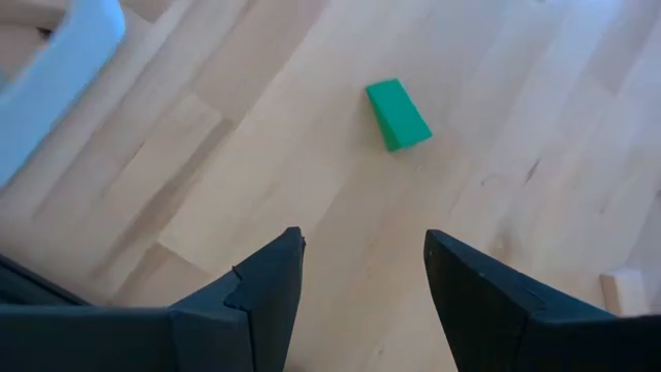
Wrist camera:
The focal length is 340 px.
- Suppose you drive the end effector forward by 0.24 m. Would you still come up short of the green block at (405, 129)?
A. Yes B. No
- B
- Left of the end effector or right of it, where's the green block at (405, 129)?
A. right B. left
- A
